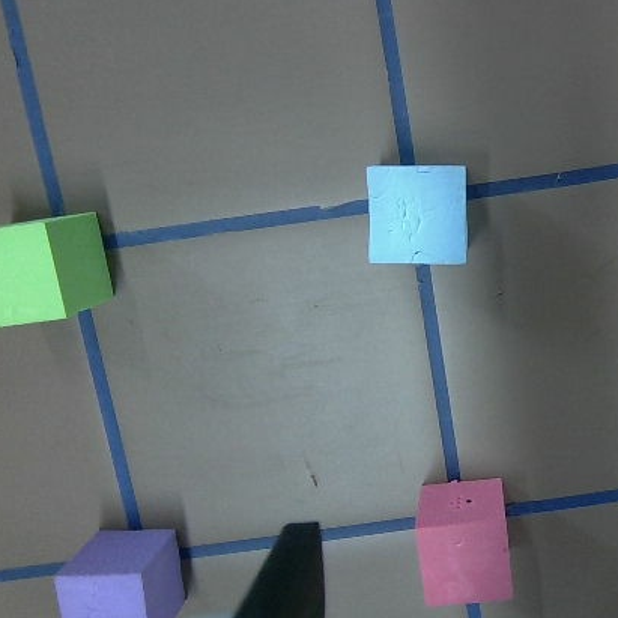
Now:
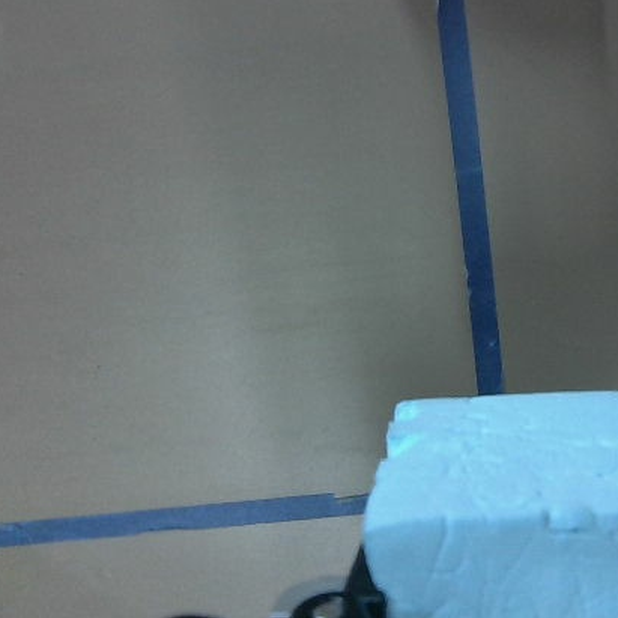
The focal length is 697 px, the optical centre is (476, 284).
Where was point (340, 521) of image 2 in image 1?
[323, 223]
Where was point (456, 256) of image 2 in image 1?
[381, 64]
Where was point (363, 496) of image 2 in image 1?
[336, 208]
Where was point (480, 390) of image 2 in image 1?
[399, 142]
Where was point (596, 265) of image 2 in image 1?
[459, 67]
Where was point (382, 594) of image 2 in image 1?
on the gripper
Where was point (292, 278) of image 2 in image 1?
[291, 80]
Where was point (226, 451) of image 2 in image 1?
[257, 183]
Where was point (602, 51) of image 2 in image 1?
out of view
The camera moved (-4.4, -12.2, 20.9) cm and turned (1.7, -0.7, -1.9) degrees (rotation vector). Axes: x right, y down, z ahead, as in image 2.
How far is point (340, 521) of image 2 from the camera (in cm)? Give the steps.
In image 1: (323, 223)
Lens distortion: small
Corrected for the turn = (323, 223) rotated by (-1.7, 0.7, 1.9) degrees = (334, 239)
Parallax in y = 239 - 521 = -282 px
Pixels from centre = 239 - 284 = -45 px
Depth = (focal length · move down - pixels from centre · move ahead) / parallax = (697 · (-12.2) - (-45) · 20.9) / (-282) = (-8503.4 - (-940.5)) / (-282) = -7562.9 / (-282) = 26.8 cm
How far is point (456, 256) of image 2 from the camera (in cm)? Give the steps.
In image 1: (381, 64)
Lens distortion: small
Corrected for the turn = (381, 64) rotated by (-1.7, 0.7, 1.9) degrees = (397, 84)
Parallax in y = 84 - 256 = -172 px
Pixels from centre = 84 - 284 = -200 px
Depth = (focal length · move down - pixels from centre · move ahead) / parallax = (697 · (-12.2) - (-200) · 20.9) / (-172) = (-8503.4 - (-4180)) / (-172) = -4323.4 / (-172) = 25.1 cm
